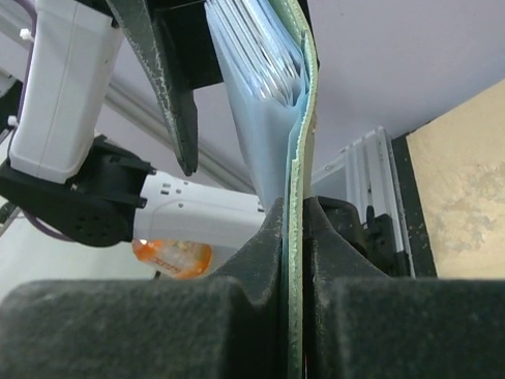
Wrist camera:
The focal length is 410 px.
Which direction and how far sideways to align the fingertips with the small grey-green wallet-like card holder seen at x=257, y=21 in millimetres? About 12 millimeters left, I think.
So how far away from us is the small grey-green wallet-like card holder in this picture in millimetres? About 130 millimeters from the camera.
